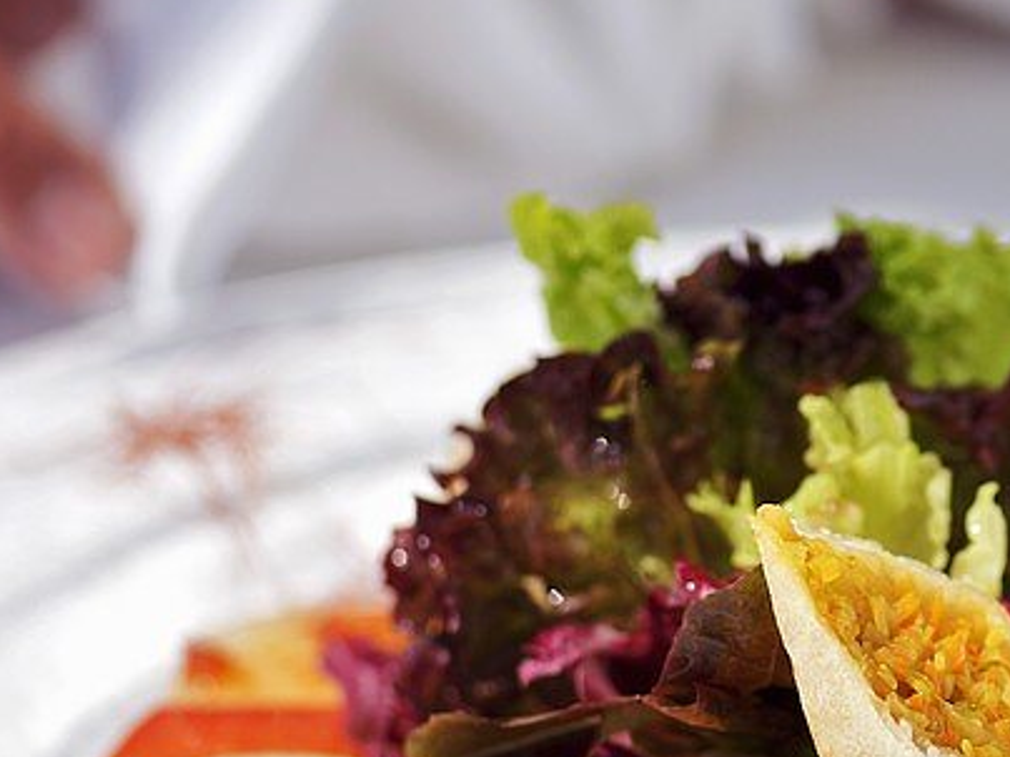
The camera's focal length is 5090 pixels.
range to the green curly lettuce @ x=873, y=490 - 71.1 centimetres.
